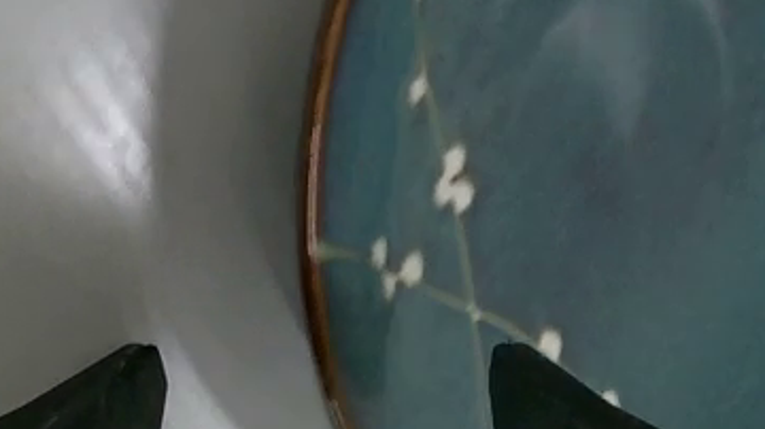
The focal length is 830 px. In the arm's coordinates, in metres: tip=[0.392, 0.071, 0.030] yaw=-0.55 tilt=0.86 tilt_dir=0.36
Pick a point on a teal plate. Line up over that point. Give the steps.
Teal plate: at (617, 86)
Where the gripper would land: (319, 357)
Error right in the image ≈ 0.089 m
Error up in the image ≈ 0.045 m
Image right, in the arm's axes = (cos(yaw), sin(yaw)) = (cos(-0.55), sin(-0.55)) = (0.853, -0.523)
Image up, in the arm's axes = (-sin(yaw), cos(yaw)) = (0.523, 0.853)
Move = error right · image right + error up · image up = 0.089 · (0.853, -0.523) + 0.045 · (0.523, 0.853) = (0.099, -0.008) m
Goal = tip + move = (0.392, 0.071) + (0.099, -0.008) = (0.491, 0.063) m
Distance to move = √(0.099² + (-0.008)²) = 0.099 m
Lined up already (within 0.02 m)? 0.099 ≥ 0.02, so no
